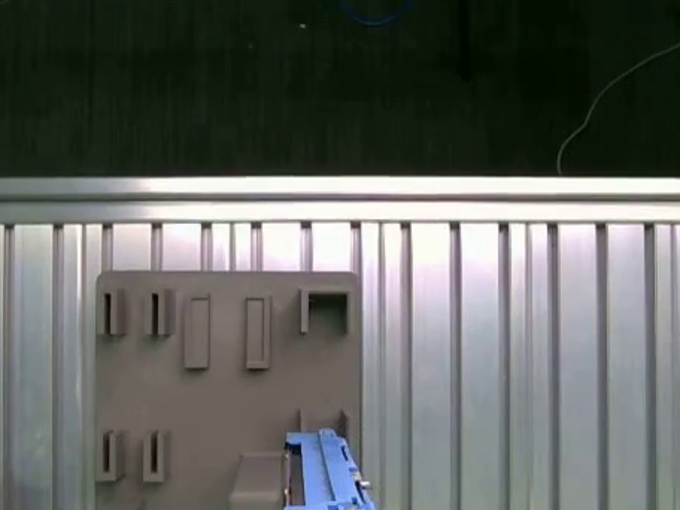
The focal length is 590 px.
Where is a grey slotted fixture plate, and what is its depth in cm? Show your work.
Pixel: (219, 363)
Edge pixels: (98, 412), (359, 414)
Apparent span = √((359 − 98)² + (414 − 412)²) = 261 px
True span ≈ 20.5 cm
Depth = focal length × true span / apparent span = 590 × 20.5 / 261 = 46.3 cm
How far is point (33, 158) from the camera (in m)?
1.302
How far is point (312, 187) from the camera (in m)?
0.472
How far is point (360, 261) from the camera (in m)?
0.474
